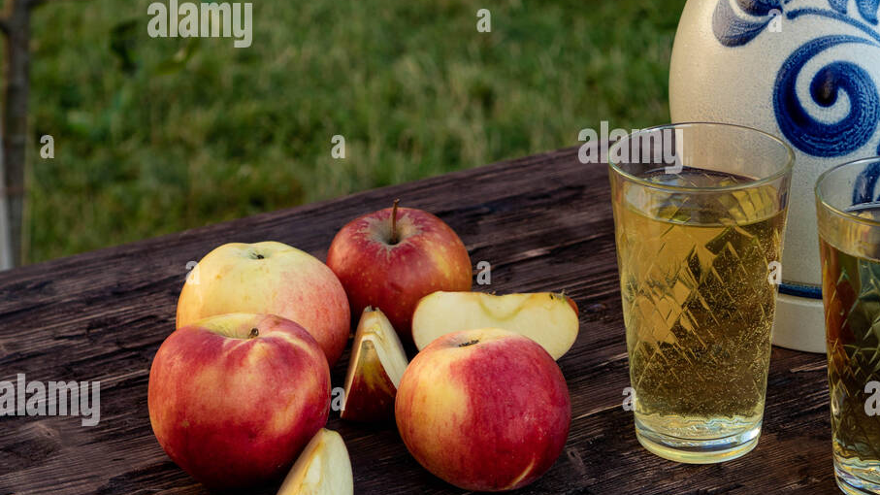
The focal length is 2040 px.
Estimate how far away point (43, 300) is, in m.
0.94
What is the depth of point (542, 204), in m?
1.05
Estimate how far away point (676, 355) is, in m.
0.81
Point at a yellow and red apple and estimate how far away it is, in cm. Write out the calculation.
Location: (238, 397)
Edge pixels: (158, 438), (323, 351)
Span in the image = sqrt((323 - 158)^2 + (438 - 351)^2) = 187 px
True span ≈ 7.2 cm
Distance = focal length * true span / span in the image = 2040 * 7.2 / 187 = 78.5 cm
